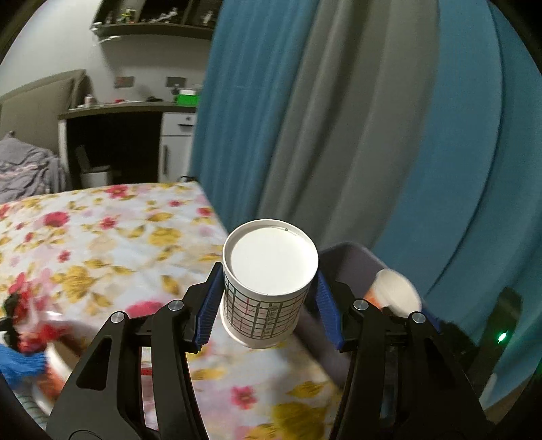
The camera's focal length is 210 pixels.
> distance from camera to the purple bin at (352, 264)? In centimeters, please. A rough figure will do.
41
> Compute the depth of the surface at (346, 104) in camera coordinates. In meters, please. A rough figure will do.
0.34
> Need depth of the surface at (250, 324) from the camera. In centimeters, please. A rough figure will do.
11
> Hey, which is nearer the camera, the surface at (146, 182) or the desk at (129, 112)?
desk at (129, 112)
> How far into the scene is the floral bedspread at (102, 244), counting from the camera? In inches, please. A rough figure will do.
11
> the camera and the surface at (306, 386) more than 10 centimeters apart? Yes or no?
yes
